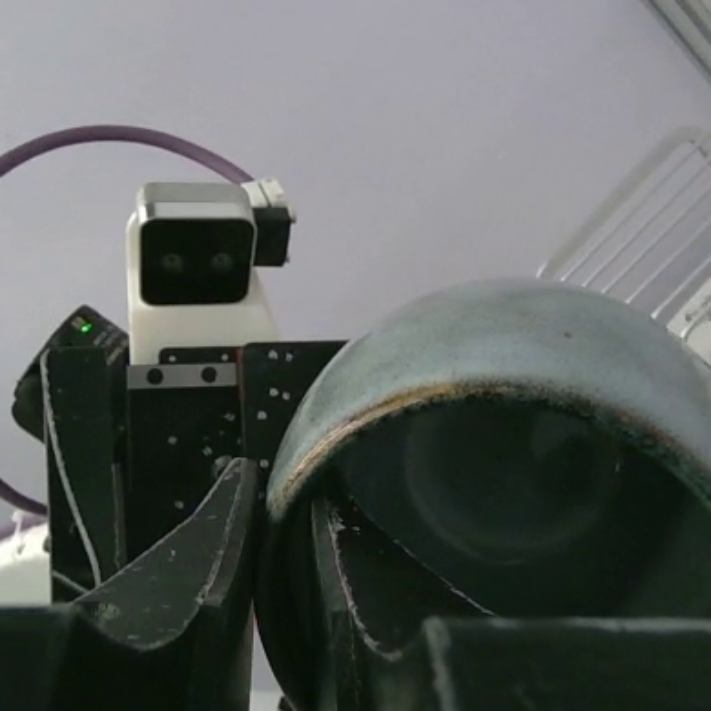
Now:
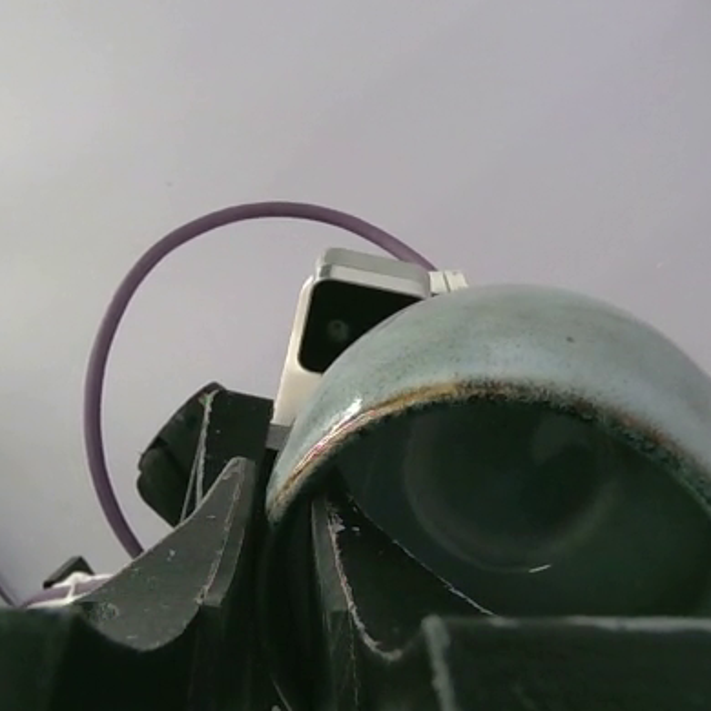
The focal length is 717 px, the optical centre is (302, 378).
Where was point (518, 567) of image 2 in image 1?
moved
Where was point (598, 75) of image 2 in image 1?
out of view
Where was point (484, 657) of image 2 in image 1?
on the gripper
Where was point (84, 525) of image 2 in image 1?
out of view
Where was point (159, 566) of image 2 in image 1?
on the gripper
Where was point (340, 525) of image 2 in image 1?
on the gripper
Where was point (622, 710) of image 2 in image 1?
on the gripper
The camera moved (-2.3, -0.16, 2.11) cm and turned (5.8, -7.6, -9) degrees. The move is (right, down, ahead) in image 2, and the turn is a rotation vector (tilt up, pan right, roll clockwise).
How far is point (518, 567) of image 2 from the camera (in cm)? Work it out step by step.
Match in image 1: it moved, so can't triangulate
Depth by eye ≈ 16.6 cm
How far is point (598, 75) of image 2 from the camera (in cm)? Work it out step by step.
Match in image 1: out of view, so can't triangulate
Depth by eye ≈ 71.7 cm
